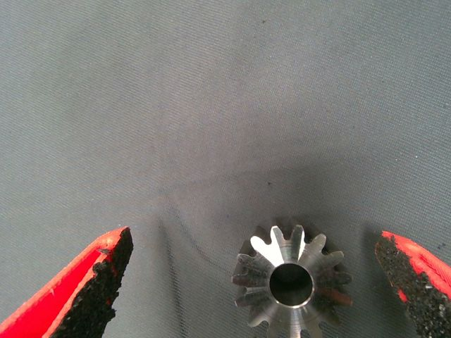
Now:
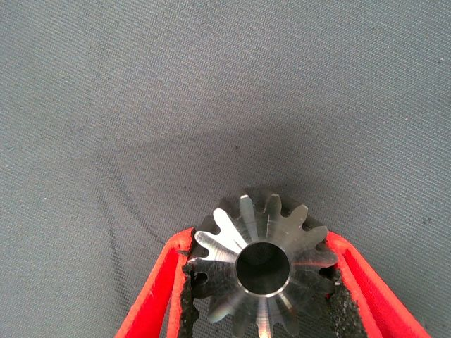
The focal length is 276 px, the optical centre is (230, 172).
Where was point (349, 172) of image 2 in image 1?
[367, 203]
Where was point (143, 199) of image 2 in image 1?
[194, 226]
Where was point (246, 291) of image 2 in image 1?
[278, 302]
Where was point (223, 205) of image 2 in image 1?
[259, 232]
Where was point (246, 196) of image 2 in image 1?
[276, 226]
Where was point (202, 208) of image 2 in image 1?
[242, 233]
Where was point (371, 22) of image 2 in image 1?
[381, 76]
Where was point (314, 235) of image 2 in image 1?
[332, 258]
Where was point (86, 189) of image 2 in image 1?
[150, 218]
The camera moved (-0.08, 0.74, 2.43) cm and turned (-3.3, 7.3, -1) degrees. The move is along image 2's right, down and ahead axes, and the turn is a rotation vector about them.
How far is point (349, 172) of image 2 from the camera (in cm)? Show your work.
Match in image 1: (367, 203)
Lens distortion: small
With the camera's turn undone = (367, 203) rotated by (3.3, -7.3, 1) degrees = (325, 188)
Disparity in x = 325 - 349 = -24 px
Pixels from centre = 325 - 230 = 95 px
Depth = (focal length * move right - pixels from centre * move ahead) / disparity = (276 * (-0.08) - 95 * 2.43) / (-24) = (-22.08 - 230.85) / (-24) = -252.93 / (-24) = 10.5 cm
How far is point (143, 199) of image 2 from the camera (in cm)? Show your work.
Match in image 1: (194, 226)
Lens distortion: small
With the camera's turn undone = (194, 226) rotated by (3.3, -7.3, 1) degrees = (157, 210)
Disparity in x = 157 - 143 = 14 px
Pixels from centre = 157 - 230 = -73 px
Depth = (focal length * move right - pixels from centre * move ahead) / disparity = (276 * (-0.08) - (-73) * 2.43) / 14 = (-22.08 - (-177.39)) / 14 = 155.31 / 14 = 11.1 cm
